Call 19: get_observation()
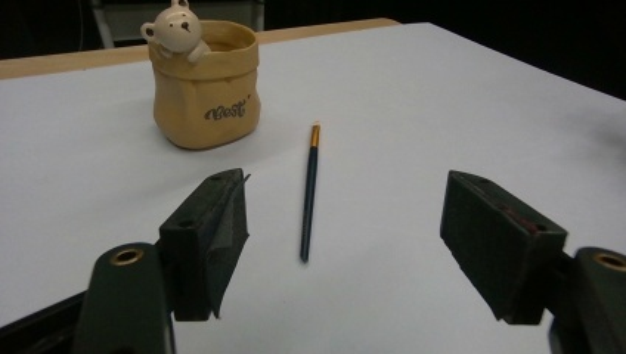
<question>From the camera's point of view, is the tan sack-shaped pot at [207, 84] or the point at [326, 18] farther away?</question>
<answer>point at [326, 18]</answer>
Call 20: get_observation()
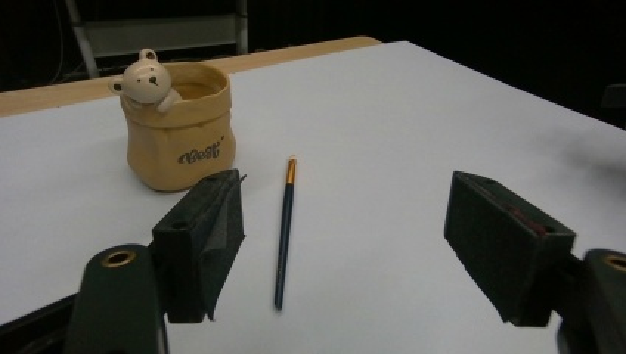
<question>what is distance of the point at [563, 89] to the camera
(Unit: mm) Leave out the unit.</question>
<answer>667</answer>
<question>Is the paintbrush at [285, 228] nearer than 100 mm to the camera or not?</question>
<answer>nope</answer>
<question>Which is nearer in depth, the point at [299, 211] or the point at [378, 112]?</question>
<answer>point at [299, 211]</answer>
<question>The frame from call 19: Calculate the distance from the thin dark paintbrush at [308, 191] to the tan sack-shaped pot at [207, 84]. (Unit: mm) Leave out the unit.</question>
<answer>103</answer>
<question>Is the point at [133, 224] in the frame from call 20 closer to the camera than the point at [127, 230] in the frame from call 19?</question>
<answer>nope</answer>
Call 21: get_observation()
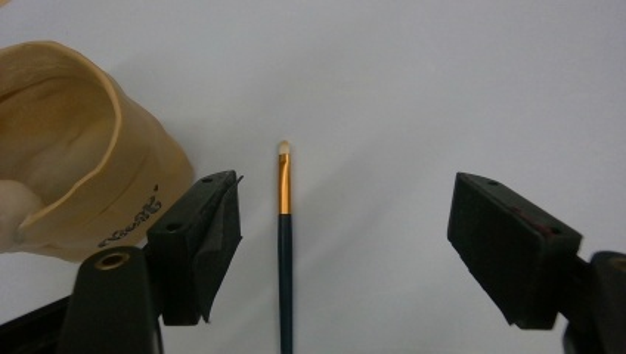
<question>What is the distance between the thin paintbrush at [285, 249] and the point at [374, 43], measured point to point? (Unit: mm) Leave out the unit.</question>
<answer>143</answer>
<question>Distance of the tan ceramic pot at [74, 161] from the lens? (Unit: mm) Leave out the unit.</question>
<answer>175</answer>
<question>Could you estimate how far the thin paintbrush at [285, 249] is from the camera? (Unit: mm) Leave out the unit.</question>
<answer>174</answer>
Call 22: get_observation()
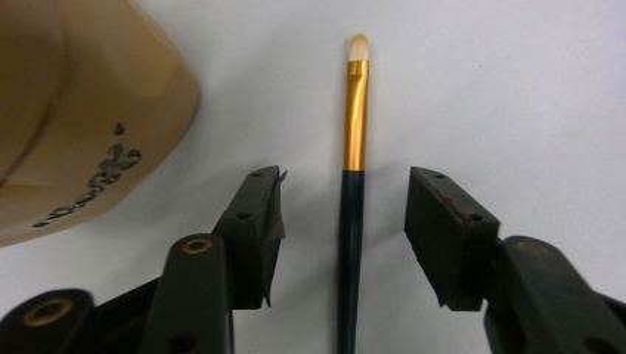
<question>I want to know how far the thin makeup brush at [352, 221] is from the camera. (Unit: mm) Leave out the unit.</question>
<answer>107</answer>
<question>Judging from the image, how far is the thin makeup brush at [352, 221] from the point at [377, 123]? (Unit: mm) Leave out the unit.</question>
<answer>34</answer>
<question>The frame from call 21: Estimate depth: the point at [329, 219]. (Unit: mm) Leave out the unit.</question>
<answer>182</answer>
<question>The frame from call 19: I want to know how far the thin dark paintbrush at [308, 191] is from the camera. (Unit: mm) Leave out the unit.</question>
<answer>228</answer>
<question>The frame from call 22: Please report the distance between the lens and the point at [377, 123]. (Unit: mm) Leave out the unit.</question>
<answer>107</answer>
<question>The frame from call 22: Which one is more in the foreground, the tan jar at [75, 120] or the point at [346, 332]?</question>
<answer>tan jar at [75, 120]</answer>
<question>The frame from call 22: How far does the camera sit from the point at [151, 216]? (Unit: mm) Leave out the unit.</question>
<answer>112</answer>
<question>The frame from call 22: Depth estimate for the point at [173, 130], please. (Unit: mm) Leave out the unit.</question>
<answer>96</answer>
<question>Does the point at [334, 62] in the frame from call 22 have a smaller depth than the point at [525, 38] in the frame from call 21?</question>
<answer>yep</answer>
